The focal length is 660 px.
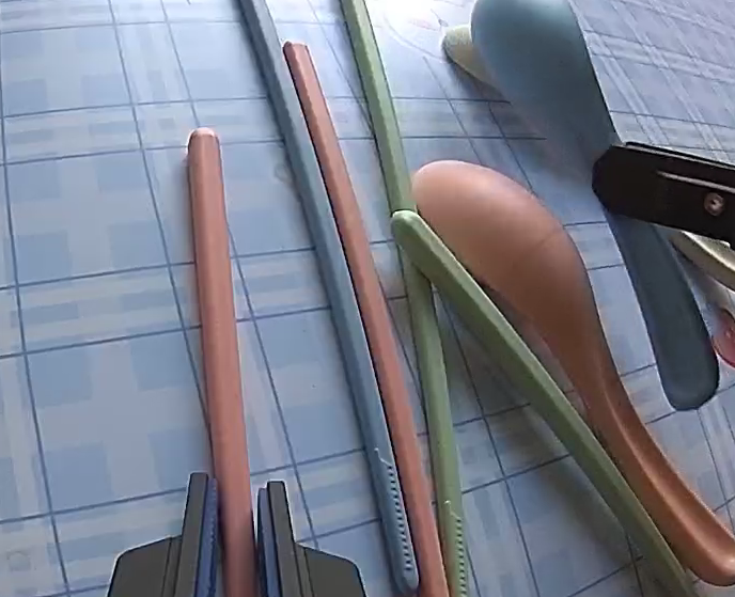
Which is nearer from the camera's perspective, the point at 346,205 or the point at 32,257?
the point at 32,257

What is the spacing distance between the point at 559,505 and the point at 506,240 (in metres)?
0.07

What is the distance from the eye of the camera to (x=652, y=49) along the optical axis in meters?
0.30

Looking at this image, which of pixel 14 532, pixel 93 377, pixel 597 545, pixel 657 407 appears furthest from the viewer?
pixel 657 407

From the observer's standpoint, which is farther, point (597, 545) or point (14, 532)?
point (597, 545)

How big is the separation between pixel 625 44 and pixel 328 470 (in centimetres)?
26.3

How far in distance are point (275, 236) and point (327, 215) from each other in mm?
14

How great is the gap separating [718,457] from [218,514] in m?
0.16

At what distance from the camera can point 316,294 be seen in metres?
0.16

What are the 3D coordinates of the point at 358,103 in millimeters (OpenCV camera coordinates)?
(-1, -59, 193)

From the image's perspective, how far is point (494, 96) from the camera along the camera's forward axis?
0.726ft

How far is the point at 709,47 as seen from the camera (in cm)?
35.0

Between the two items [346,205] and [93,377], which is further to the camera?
[346,205]

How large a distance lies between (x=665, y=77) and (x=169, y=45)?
0.24 meters

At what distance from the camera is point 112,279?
0.450ft

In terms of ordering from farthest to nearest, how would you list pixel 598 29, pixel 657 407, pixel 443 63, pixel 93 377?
pixel 598 29 → pixel 443 63 → pixel 657 407 → pixel 93 377

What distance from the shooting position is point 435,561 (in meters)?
0.13

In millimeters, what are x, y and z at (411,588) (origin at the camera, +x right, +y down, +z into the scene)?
(11, 60, 130)

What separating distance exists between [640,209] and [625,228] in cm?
1.1

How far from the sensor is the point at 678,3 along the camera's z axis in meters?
0.36

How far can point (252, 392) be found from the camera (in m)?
0.14

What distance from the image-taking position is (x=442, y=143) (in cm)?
19.9

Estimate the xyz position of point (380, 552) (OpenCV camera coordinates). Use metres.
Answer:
(0.004, 0.054, 0.134)
